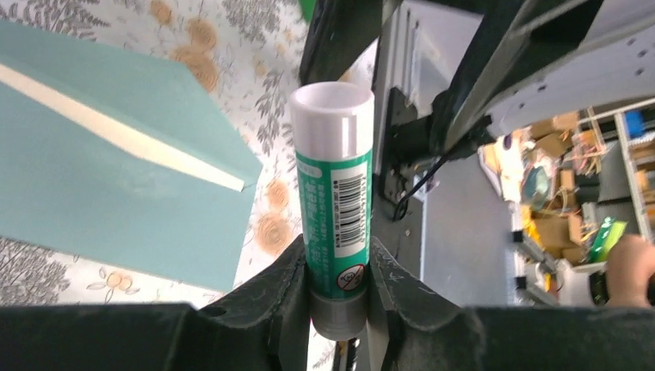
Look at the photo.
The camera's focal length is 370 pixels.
1. Roughly how much farther back than pixel (x=607, y=51) is pixel (x=641, y=114)? Use cm.
Approximately 313.6 cm.
2. Estimate the camera's range to pixel (x=635, y=205). Use cm.
Approximately 316.9 cm.
3. Let me know the depth of pixel (x=560, y=235). Use cm.
Approximately 294.5 cm.
4. Find the distance between pixel (x=580, y=64) and the camera. Use cm.
Approximately 38.1 cm.
